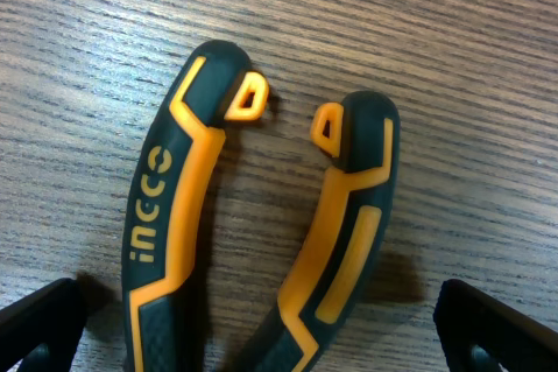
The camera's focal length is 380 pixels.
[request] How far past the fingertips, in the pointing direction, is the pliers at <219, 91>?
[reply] 0.005 metres
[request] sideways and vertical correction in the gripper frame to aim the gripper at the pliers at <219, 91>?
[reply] 0.008 metres to the left; 0.051 metres up
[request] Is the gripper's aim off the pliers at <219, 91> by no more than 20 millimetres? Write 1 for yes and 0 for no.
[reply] 0
